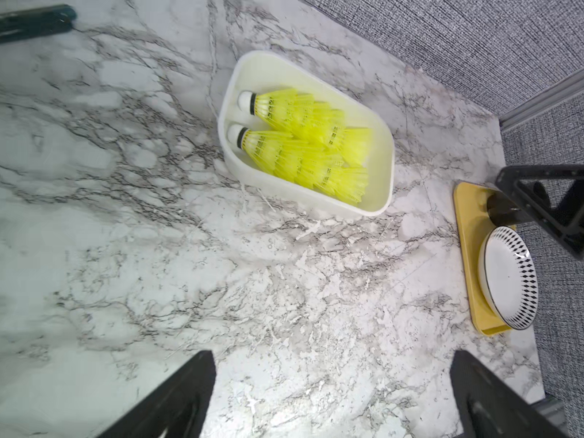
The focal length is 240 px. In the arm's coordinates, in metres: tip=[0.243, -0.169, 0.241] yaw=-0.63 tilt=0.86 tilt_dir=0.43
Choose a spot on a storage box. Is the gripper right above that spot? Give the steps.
Storage box: at (387, 152)
Spot straight below the gripper: (232, 315)
Error right in the image ≈ 0.197 m
Error up in the image ≈ 0.219 m
Image right, in the arm's axes = (cos(yaw), sin(yaw)) = (cos(-0.63), sin(-0.63)) = (0.808, -0.589)
Image up, in the arm's axes = (-sin(yaw), cos(yaw)) = (0.589, 0.808)
Move = error right * image right + error up * image up = 0.197 * (0.808, -0.589) + 0.219 * (0.589, 0.808) = (0.288, 0.061) m
New position = tip + move = (0.243, -0.169) + (0.288, 0.061) = (0.531, -0.108) m
Length of the move = sqrt(0.288^2 + 0.061^2) = 0.294 m
Lined up (within 0.02 m)? 0.294 >= 0.02, so no
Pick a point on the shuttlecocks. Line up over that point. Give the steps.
Shuttlecocks: at (304, 145)
Spot straight below the gripper: (232, 315)
Error right in the image ≈ 0.068 m
Error up in the image ≈ 0.207 m
Image right, in the arm's axes = (cos(yaw), sin(yaw)) = (cos(-0.63), sin(-0.63)) = (0.808, -0.589)
Image up, in the arm's axes = (-sin(yaw), cos(yaw)) = (0.589, 0.808)
Move = error right * image right + error up * image up = 0.068 * (0.808, -0.589) + 0.207 * (0.589, 0.808) = (0.177, 0.127) m
New position = tip + move = (0.243, -0.169) + (0.177, 0.127) = (0.420, -0.042) m
Length of the move = sqrt(0.177^2 + 0.127^2) = 0.218 m
Already lined up (within 0.02 m)? 0.218 >= 0.02, so no
